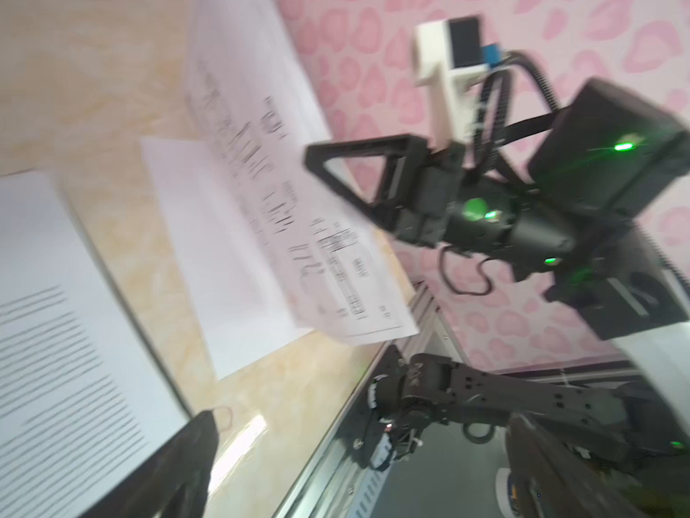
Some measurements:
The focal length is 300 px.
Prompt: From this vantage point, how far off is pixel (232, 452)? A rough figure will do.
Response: ~35cm

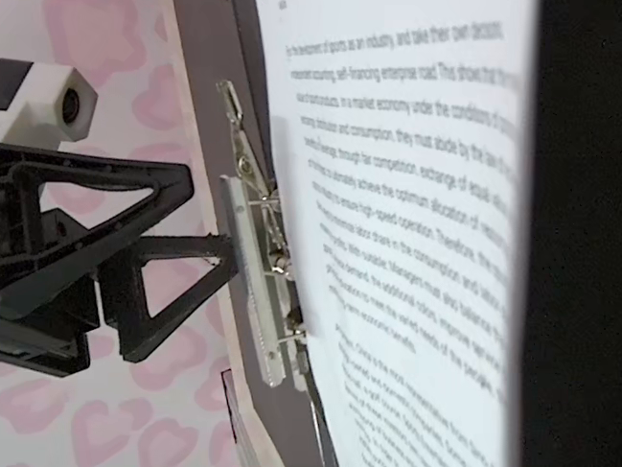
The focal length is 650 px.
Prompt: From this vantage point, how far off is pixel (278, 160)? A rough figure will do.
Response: ~26cm

